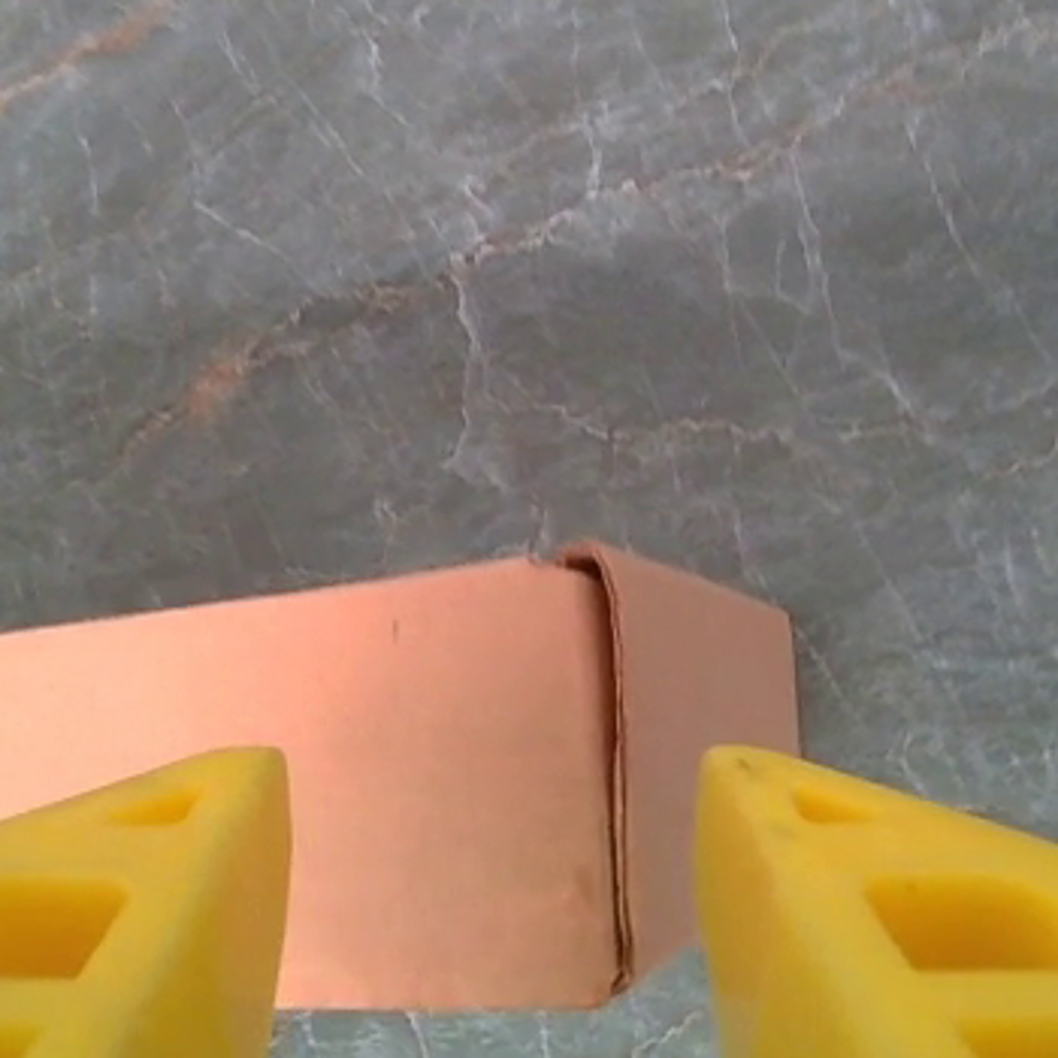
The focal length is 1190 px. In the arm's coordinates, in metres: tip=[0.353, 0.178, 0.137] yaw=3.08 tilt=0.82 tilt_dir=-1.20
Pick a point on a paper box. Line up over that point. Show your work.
Paper box: at (494, 730)
Spot straight below the gripper: (595, 778)
Gap right in the picture: about -0.010 m
Gap up in the picture: about 0.004 m
Picture right, in the arm's axes = (cos(yaw), sin(yaw)) = (cos(3.08), sin(3.08)) = (-0.998, 0.062)
Picture up, in the arm's axes = (-sin(yaw), cos(yaw)) = (-0.062, -0.998)
Move = gap right * picture right + gap up * picture up = -0.010 * (-0.998, 0.062) + 0.004 * (-0.062, -0.998) = (0.010, -0.005) m
New position = tip + move = (0.353, 0.178) + (0.010, -0.005) = (0.363, 0.173) m
Length of the move = sqrt(0.010^2 + (-0.005)^2) = 0.011 m
Lined up before moving (within 0.02 m)? 0.011 < 0.02, so yes
